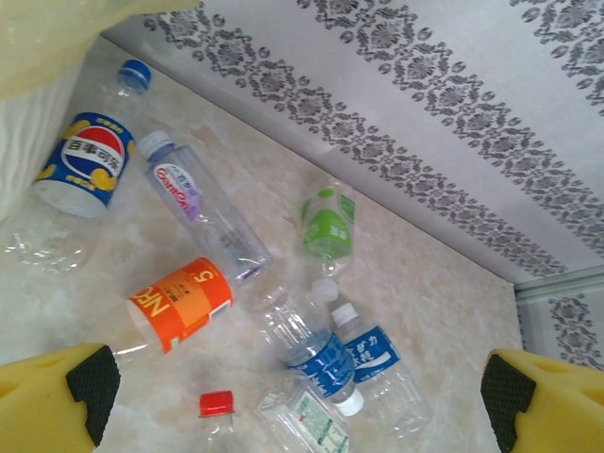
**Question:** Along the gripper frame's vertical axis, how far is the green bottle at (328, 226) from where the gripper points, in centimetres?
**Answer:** 12.7 cm down

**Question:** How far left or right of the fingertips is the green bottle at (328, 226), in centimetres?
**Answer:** 3.7 cm to the right

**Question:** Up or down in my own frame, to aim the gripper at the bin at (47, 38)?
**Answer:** up

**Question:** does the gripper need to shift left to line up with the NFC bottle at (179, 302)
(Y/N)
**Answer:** Y

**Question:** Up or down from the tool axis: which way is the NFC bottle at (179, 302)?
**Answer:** down

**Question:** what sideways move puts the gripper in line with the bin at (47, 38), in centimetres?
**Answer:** 9.3 cm to the left

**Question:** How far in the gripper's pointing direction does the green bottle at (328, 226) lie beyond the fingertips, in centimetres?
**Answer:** 34.6 cm

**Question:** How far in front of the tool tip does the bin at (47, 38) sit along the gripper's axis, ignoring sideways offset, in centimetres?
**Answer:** 8.2 cm

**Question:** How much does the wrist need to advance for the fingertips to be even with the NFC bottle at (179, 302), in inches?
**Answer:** 7.3 in

